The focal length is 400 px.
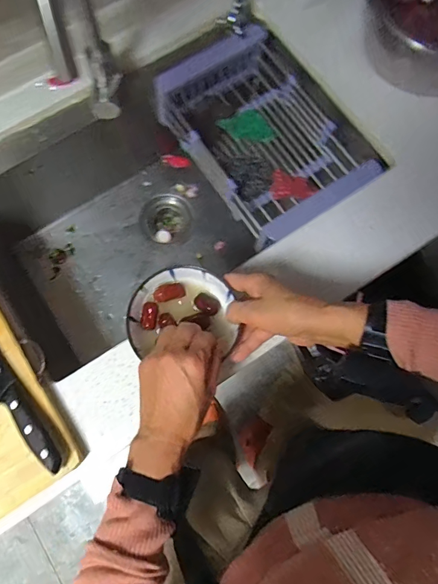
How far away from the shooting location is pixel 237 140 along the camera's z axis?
752 millimetres

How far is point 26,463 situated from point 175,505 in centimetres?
23.8

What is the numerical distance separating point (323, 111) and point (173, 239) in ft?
1.183

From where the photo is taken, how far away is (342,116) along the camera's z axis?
0.696 m

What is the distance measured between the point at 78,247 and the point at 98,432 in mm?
416

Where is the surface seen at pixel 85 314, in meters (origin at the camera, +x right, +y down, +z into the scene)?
(-0.262, 0.044, 0.768)

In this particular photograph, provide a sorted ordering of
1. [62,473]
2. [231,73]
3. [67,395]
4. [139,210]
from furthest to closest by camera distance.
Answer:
[139,210]
[231,73]
[67,395]
[62,473]

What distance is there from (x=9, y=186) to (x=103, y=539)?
2.086ft

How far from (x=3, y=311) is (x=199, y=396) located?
12.95 inches

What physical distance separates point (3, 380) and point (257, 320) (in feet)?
1.119

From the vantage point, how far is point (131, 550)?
0.331 metres

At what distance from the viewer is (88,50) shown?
0.581 metres

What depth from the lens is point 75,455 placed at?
0.499 m

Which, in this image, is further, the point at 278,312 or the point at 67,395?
the point at 67,395

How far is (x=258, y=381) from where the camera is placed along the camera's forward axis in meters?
1.252

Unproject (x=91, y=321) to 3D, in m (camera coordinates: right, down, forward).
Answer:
(-0.251, 0.057, 0.766)

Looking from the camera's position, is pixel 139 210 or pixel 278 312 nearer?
pixel 278 312

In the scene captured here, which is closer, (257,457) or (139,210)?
(139,210)

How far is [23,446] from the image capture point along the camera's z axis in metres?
0.492

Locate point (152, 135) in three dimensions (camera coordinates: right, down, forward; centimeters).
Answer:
(-14.1, -33.0, 83.9)

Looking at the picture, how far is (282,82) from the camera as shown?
74.3cm

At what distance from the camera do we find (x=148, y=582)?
328mm

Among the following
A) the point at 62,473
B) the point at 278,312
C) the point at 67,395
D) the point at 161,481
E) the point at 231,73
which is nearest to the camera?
the point at 161,481
